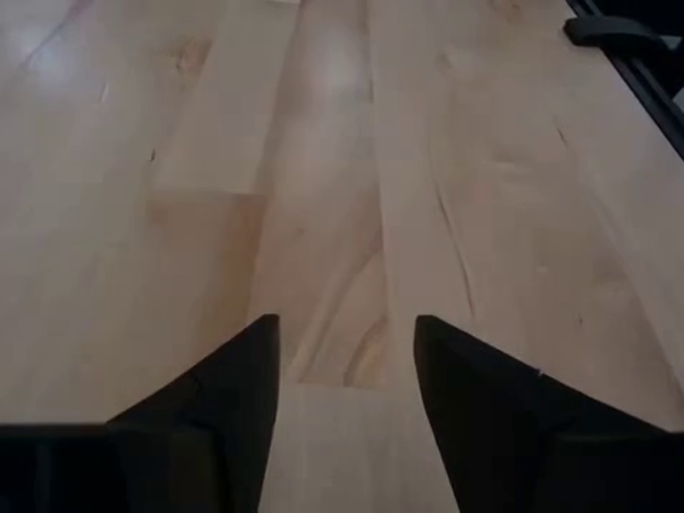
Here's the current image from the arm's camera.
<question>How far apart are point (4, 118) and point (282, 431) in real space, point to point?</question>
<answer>Approx. 19.6 centimetres.</answer>
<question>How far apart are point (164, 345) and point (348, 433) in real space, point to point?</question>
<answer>Approx. 6.0 centimetres.</answer>
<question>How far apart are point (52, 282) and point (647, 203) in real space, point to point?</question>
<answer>Approx. 24.4 centimetres.</answer>
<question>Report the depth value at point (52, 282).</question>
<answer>Approx. 14.7 centimetres.</answer>
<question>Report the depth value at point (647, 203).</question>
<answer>Approx. 21.3 centimetres.</answer>
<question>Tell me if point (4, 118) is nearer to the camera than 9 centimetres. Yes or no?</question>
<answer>No.</answer>
